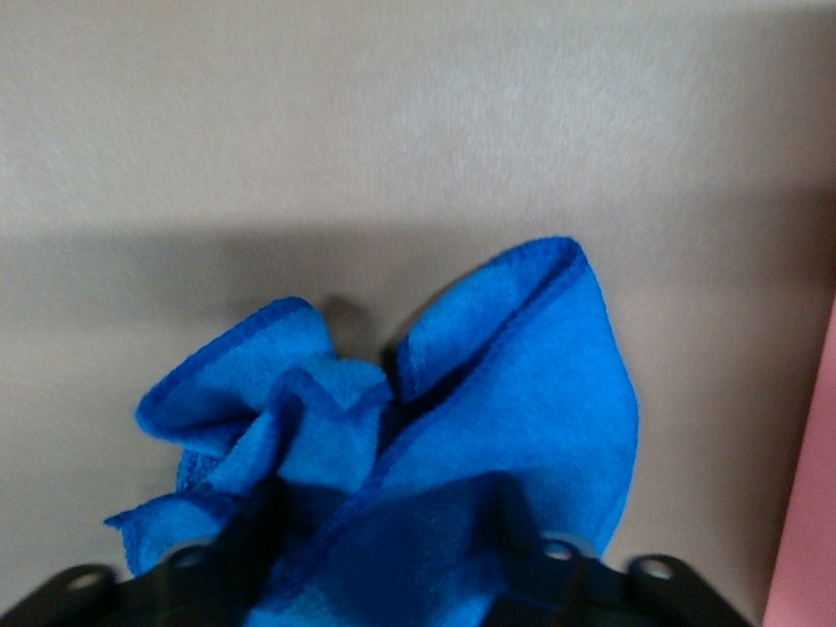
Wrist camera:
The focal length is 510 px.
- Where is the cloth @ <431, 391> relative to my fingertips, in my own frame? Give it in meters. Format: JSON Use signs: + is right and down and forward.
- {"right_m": 0.014, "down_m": -0.040, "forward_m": -0.015}
